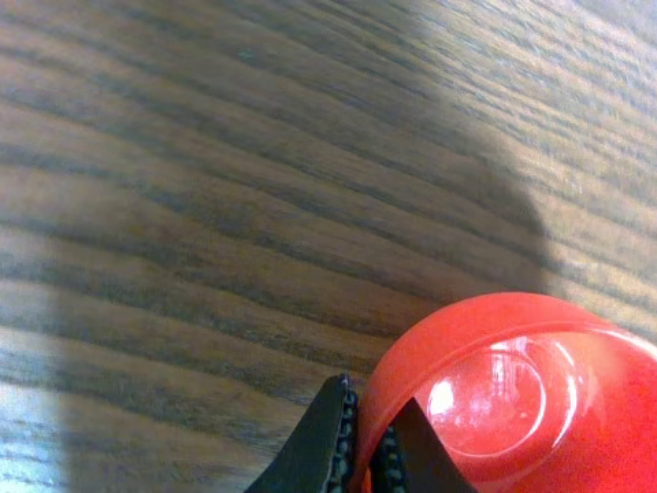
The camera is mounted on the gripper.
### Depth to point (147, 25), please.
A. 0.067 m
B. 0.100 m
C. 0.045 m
B

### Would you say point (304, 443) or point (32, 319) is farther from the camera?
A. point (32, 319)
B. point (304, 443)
A

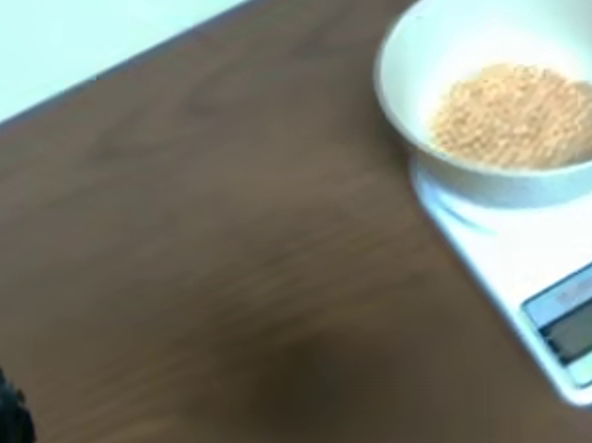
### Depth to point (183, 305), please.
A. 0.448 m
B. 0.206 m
A

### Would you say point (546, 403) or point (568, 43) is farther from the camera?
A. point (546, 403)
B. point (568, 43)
B

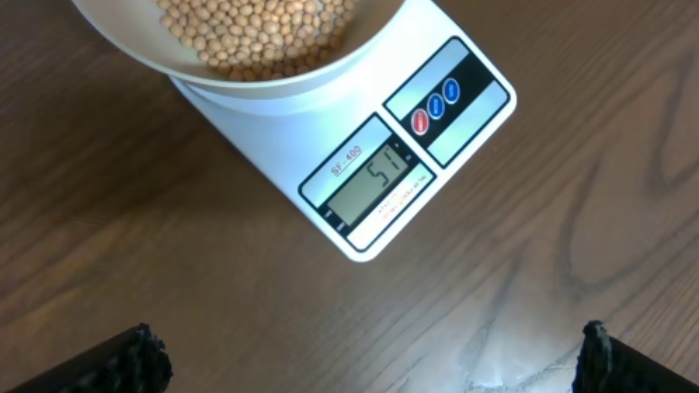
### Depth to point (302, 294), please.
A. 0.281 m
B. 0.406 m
A

